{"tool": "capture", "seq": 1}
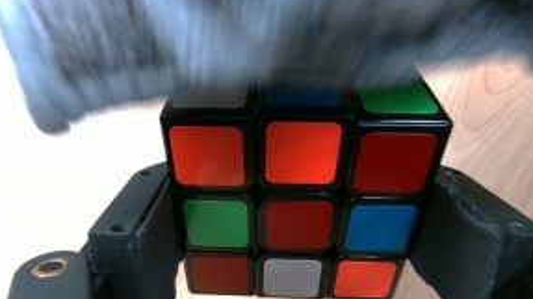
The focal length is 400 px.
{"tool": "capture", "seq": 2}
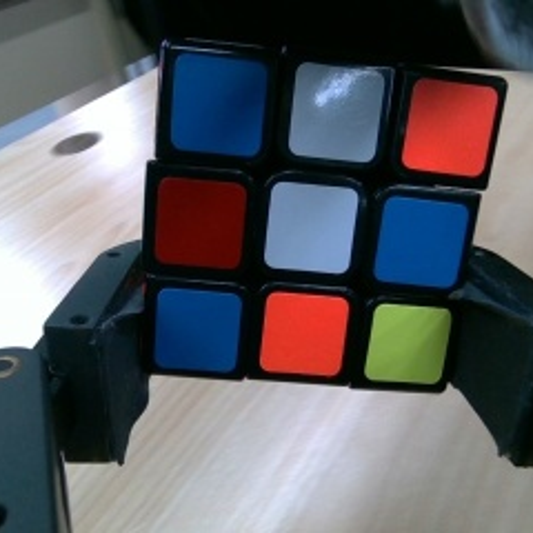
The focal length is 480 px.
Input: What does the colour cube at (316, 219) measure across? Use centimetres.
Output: 5.7
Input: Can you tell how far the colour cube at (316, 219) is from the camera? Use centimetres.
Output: 8.2
